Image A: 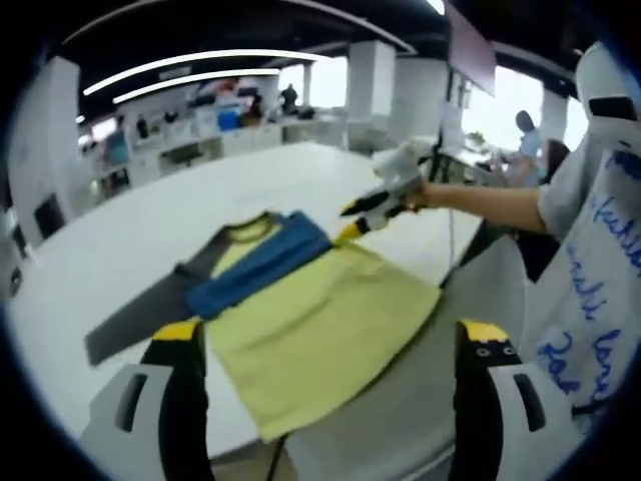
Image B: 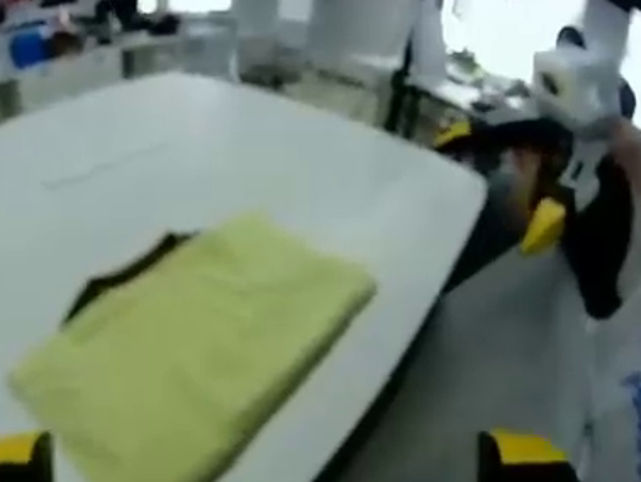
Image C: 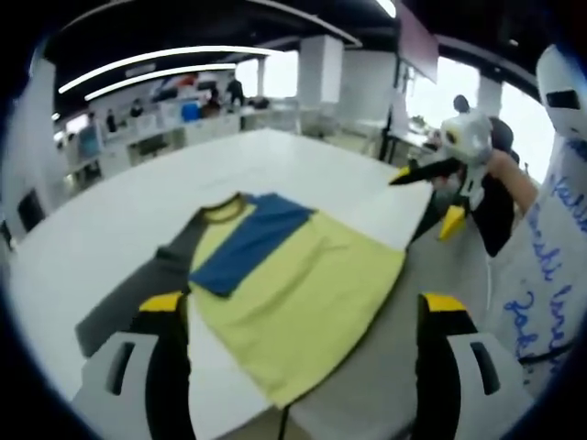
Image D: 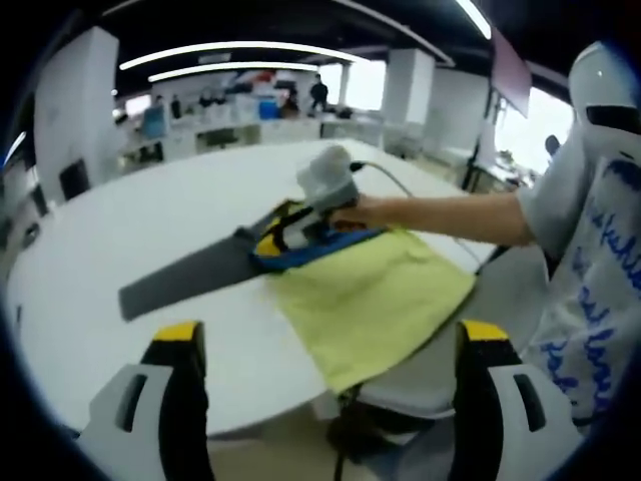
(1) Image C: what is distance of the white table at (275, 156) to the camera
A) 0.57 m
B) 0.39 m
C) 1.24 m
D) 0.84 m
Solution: D
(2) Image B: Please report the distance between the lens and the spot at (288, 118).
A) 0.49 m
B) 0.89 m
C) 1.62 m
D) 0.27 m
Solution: B
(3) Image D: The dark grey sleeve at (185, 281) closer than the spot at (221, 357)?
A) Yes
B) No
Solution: B
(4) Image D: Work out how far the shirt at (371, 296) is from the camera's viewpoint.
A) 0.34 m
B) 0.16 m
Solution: A
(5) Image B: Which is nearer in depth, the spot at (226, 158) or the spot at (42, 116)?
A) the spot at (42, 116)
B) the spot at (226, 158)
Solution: B
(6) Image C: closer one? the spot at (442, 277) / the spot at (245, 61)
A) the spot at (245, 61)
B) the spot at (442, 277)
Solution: B
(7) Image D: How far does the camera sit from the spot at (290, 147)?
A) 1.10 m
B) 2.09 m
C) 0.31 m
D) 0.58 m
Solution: A
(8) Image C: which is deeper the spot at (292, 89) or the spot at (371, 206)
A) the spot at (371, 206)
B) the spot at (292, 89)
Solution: B
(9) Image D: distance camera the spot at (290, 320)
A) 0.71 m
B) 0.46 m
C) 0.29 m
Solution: C
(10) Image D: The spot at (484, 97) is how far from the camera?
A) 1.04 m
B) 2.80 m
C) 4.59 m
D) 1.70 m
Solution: B
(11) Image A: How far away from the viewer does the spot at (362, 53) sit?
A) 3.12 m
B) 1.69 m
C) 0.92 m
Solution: A
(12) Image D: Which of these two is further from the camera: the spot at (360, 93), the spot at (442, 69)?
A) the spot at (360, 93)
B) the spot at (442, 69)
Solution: A
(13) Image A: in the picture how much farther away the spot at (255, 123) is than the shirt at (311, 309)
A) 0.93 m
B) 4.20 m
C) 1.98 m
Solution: C
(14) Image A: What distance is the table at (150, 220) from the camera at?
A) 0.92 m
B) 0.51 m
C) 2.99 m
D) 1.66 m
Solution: B
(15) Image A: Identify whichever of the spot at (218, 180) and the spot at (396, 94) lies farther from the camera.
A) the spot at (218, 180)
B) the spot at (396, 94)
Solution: B
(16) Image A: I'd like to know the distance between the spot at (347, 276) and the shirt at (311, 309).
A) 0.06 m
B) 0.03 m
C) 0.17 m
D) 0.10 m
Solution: D
